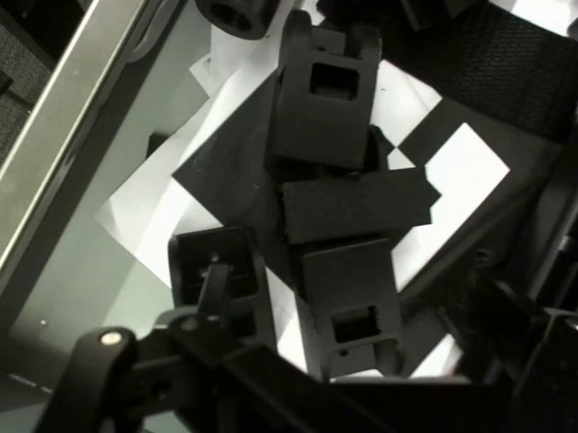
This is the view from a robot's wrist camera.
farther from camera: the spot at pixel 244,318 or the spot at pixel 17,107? the spot at pixel 17,107
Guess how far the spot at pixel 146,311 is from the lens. 10 inches
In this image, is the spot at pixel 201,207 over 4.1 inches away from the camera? yes
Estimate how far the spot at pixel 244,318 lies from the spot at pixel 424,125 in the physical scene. 6 inches
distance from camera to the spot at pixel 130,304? 9 inches
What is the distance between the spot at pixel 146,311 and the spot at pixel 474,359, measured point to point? 7 inches
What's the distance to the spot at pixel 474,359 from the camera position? 10 inches
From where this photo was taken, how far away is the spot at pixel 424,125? 11 inches
